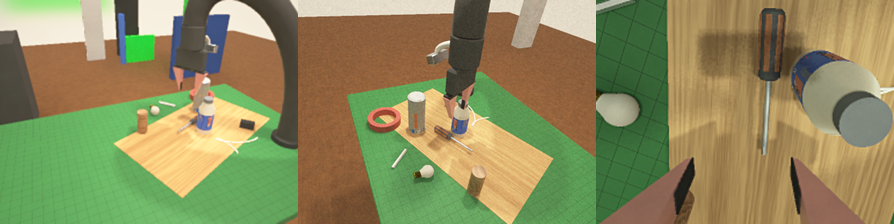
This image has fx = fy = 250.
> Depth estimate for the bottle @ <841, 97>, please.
roughly 14.5cm
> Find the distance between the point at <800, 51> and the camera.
roughly 24.3cm
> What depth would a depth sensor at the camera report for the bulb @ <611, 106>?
roughly 24.1cm
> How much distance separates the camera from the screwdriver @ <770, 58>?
roughly 22.4cm
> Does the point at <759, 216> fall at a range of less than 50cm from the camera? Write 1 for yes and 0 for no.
1
